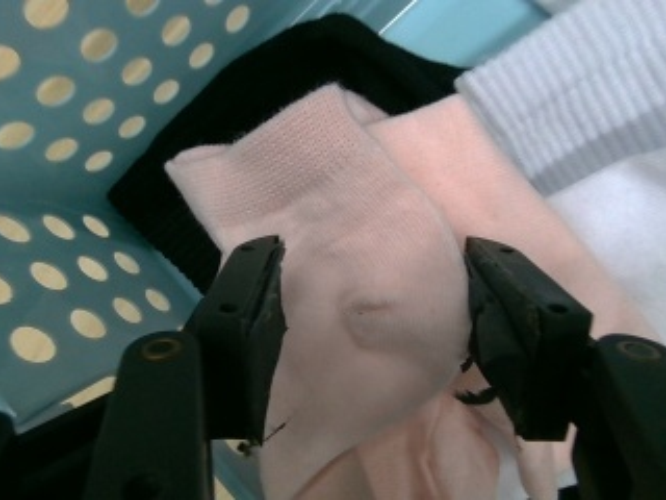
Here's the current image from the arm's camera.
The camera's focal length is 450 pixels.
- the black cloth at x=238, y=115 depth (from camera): 14 centimetres.
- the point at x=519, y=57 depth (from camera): 12 centimetres.
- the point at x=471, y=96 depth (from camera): 13 centimetres.
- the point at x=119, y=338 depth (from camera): 11 centimetres.
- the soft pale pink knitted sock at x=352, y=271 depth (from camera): 9 centimetres.
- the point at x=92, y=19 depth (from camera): 10 centimetres.
